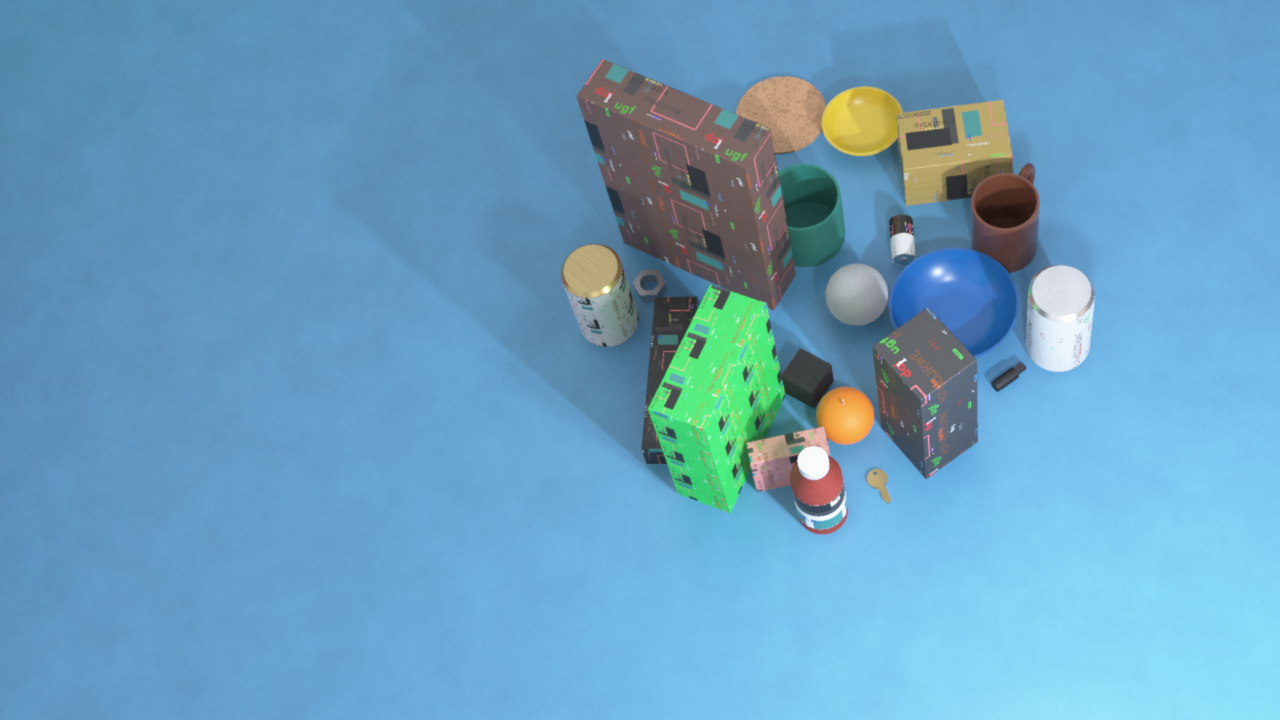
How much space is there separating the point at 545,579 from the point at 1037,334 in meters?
0.568

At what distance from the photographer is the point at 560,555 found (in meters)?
2.064

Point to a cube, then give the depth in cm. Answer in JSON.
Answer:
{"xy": [807, 378], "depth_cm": 206.8}

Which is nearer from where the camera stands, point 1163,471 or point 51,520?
point 1163,471

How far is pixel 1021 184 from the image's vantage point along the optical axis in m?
2.086

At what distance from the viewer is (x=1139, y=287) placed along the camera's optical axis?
82.63 inches

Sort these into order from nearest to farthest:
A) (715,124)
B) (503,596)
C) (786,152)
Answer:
(715,124) → (503,596) → (786,152)

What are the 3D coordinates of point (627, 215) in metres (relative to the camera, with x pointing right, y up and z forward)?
(-0.014, 0.158, 2.150)

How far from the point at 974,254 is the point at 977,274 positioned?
0.023 meters

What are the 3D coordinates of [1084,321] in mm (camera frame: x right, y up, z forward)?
(448, 39, 1980)

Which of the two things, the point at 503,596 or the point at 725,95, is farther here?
the point at 725,95

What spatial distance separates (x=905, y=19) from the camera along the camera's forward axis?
2302 millimetres

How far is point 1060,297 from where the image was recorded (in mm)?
1972

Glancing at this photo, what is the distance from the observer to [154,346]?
7.413 feet

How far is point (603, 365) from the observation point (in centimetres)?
215.7

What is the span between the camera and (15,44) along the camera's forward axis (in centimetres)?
249.7

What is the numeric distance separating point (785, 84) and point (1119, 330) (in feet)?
1.603

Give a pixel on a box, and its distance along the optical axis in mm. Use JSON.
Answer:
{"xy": [781, 456], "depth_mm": 1996}

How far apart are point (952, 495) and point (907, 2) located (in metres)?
0.629
